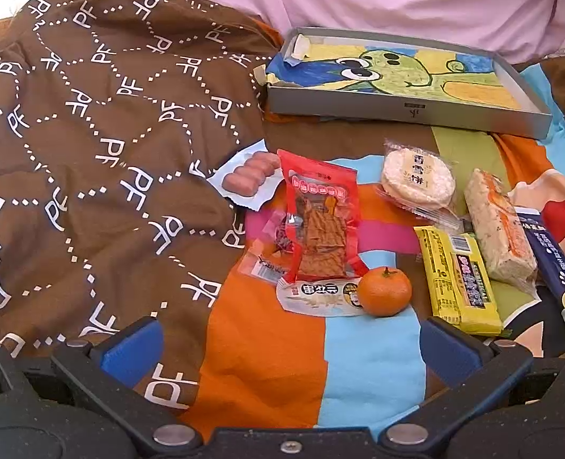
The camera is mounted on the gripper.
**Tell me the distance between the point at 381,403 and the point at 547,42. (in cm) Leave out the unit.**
69.5

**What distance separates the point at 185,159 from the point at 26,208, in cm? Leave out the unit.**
14.8

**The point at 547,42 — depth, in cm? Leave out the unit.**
54.2

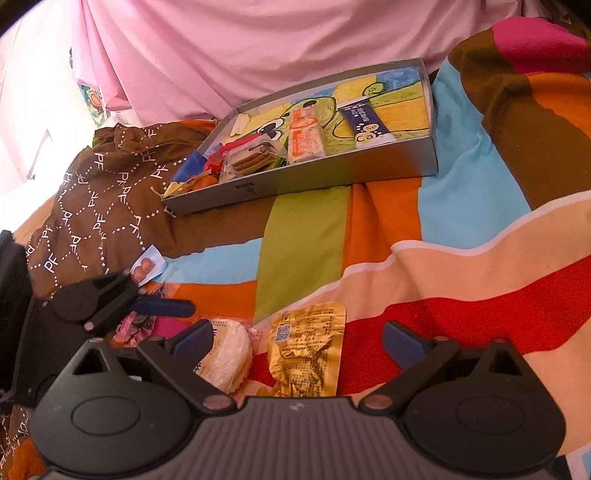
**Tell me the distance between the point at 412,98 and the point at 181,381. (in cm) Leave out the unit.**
36.1

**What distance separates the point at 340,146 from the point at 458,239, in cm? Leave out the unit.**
17.2

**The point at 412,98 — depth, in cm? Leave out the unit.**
27.9

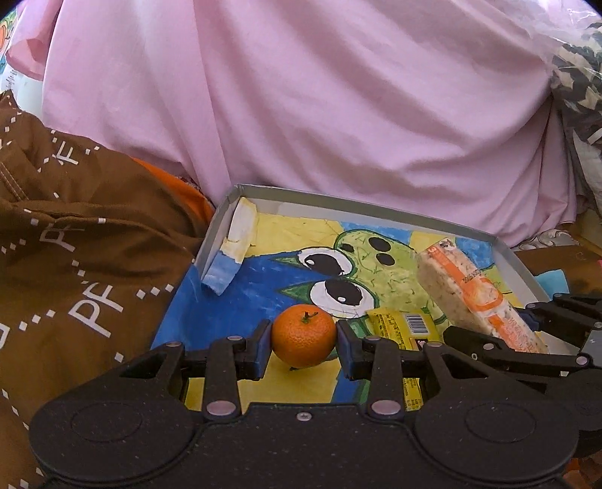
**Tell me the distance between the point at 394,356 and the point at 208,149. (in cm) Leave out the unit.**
24.3

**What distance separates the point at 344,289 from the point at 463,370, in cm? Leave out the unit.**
15.9

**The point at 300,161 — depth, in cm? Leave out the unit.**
27.8

